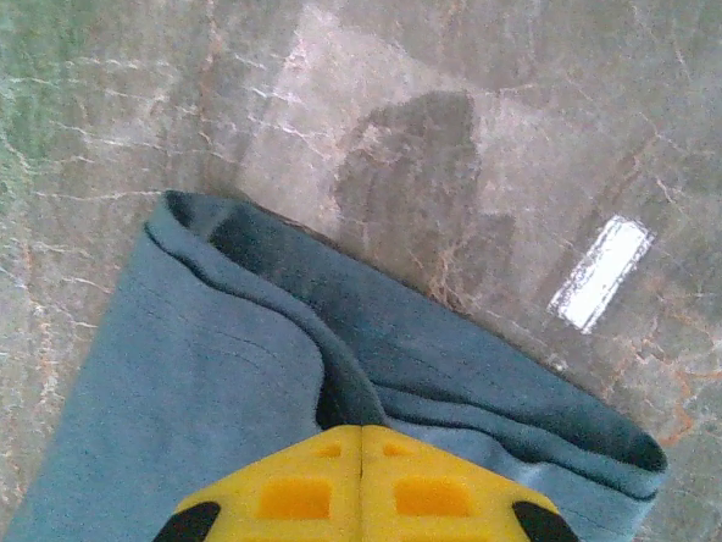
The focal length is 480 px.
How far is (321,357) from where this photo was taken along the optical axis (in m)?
0.125

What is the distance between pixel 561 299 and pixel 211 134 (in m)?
0.108

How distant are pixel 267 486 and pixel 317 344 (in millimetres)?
57

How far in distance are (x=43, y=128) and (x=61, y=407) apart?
0.303ft

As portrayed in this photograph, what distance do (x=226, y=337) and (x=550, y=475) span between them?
0.097m

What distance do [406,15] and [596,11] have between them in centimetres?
4.6

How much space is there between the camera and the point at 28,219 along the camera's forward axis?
0.146 m

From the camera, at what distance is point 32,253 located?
14.9cm

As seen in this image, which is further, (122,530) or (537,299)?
(122,530)

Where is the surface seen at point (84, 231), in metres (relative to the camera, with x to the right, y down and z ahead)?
(-0.084, -0.012, 0.145)

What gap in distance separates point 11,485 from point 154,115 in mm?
148

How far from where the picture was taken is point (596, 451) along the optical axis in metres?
0.135

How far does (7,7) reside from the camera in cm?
13.0

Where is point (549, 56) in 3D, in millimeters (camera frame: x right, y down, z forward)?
(47, -53, 117)

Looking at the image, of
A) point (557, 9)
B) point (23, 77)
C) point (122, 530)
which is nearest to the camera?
point (557, 9)

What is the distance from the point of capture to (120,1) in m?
0.126

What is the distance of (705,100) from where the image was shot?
0.115m

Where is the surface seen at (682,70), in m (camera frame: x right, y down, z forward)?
(0.078, -0.049, 0.114)

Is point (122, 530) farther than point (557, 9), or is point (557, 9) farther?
point (122, 530)

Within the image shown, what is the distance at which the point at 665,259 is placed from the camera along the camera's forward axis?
126 millimetres

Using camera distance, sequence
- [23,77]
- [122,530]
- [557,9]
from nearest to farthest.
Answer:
[557,9]
[23,77]
[122,530]

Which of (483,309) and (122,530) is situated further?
(122,530)

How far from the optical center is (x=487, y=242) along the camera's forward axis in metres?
0.131
